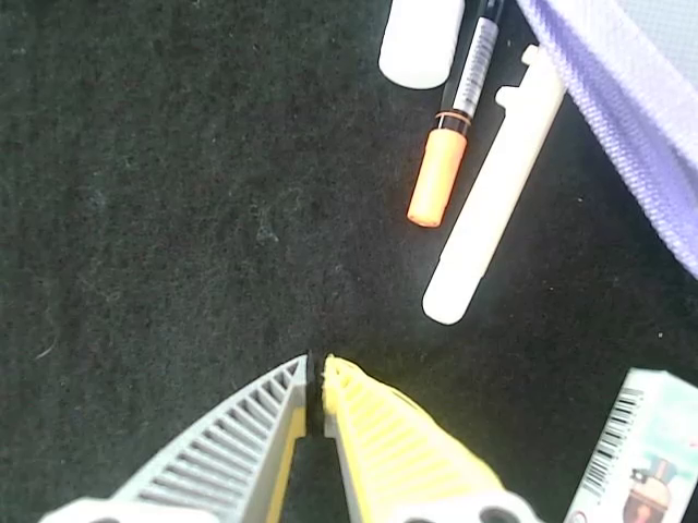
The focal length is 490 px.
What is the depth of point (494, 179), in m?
0.144
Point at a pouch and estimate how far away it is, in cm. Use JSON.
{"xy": [622, 108], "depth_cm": 14.4}
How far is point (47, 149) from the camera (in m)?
0.152
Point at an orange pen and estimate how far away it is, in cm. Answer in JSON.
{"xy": [438, 181], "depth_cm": 14.7}
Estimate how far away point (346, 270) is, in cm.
15.0
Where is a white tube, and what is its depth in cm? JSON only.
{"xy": [419, 38], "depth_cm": 15.0}
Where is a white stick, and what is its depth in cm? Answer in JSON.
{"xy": [496, 185], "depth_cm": 14.3}
